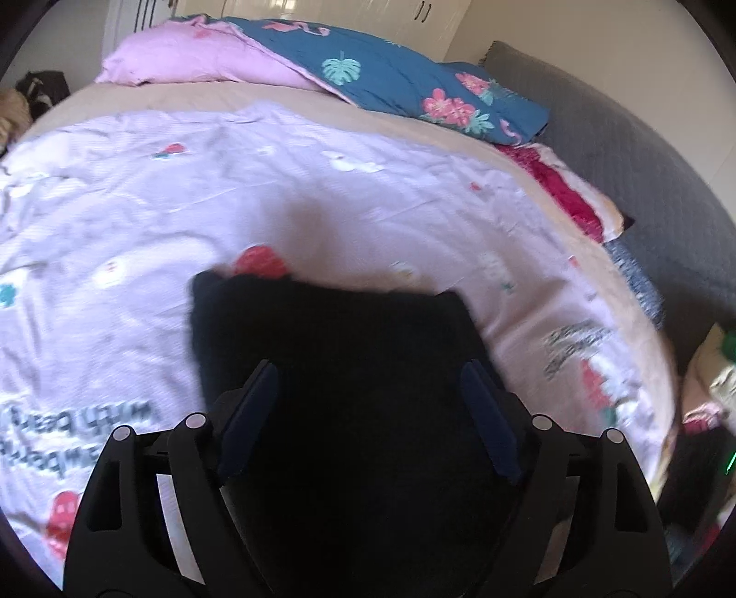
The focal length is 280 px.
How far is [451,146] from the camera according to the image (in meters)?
0.697

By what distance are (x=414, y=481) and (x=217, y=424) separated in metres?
0.113

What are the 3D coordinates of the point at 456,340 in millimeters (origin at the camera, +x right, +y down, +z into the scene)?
(65, 35, 199)

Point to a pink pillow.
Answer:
[198,60]

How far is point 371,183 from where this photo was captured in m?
0.383

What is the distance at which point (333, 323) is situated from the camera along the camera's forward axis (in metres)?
0.181

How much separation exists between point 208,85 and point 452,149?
756mm

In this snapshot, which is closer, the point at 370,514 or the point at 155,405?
the point at 370,514

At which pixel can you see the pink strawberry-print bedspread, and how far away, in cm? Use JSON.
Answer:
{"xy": [322, 193], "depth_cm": 34.2}

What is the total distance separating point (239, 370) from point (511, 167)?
102.6 centimetres

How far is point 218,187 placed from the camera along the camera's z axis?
28.6 cm

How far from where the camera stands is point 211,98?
0.506 m

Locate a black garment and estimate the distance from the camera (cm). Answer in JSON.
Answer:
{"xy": [341, 368], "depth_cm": 16.4}

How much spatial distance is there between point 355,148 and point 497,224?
276 mm

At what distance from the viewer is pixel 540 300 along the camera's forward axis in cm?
35.0

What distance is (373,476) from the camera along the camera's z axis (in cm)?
12.9

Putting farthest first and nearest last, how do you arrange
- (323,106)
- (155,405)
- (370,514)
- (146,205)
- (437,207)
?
(323,106) → (437,207) → (146,205) → (155,405) → (370,514)

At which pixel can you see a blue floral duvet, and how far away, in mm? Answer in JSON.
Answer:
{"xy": [405, 78], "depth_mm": 678}

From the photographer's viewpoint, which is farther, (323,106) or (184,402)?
(323,106)

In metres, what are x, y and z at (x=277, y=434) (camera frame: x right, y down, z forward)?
(-0.048, 0.075, 0.131)

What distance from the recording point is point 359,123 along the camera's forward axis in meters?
0.592
